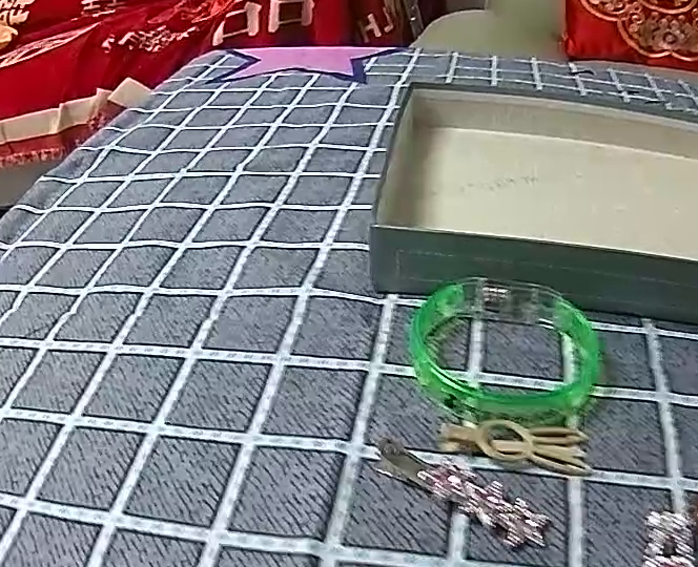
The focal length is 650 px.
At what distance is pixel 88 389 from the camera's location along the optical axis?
0.859 feet

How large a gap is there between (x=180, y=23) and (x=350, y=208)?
1.001 metres

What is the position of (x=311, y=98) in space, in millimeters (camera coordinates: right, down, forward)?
(-31, -159, 535)

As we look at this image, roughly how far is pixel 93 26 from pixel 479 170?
1.263 metres

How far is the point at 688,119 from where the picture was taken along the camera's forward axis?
419 mm

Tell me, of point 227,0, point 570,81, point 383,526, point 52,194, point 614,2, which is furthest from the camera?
point 227,0

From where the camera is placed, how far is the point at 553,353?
26.3 cm

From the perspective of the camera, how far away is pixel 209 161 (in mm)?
440

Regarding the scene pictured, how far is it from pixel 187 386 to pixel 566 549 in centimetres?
16.0

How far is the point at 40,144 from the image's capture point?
47.64 inches

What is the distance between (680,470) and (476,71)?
18.27 inches

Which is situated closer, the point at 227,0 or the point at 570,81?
the point at 570,81

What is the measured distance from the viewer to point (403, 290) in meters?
0.297

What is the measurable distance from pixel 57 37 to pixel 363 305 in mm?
1403

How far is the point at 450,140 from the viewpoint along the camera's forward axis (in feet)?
1.446

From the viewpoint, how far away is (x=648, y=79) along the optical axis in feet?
1.956

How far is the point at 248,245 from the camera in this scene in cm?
34.1

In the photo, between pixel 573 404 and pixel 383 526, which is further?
pixel 573 404

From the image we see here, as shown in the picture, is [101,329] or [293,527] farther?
[101,329]

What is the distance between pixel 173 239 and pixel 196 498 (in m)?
0.179

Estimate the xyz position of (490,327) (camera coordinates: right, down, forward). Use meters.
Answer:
(0.061, 0.018, 0.278)

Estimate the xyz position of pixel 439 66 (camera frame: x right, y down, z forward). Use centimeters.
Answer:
(8.5, -21.4, 60.3)

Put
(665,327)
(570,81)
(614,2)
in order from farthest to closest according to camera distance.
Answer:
(614,2), (570,81), (665,327)
